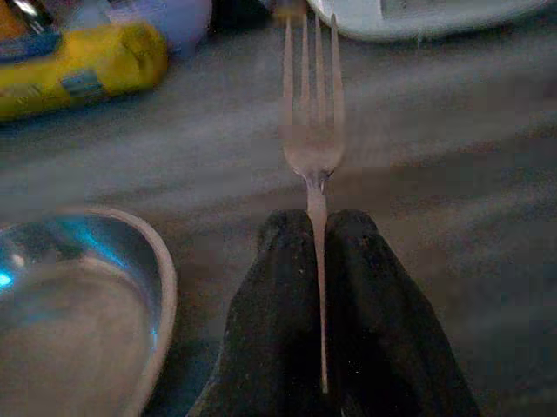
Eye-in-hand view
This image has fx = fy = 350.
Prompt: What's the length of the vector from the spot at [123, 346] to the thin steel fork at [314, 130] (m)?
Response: 0.119 metres

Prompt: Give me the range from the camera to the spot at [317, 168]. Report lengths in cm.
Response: 12.5 centimetres

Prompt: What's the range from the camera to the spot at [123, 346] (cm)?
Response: 14.6 centimetres

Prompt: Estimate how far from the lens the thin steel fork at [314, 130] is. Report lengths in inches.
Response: 5.3 inches

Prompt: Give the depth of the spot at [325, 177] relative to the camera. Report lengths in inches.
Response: 4.8 inches

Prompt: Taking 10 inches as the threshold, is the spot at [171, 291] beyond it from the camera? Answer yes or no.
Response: No

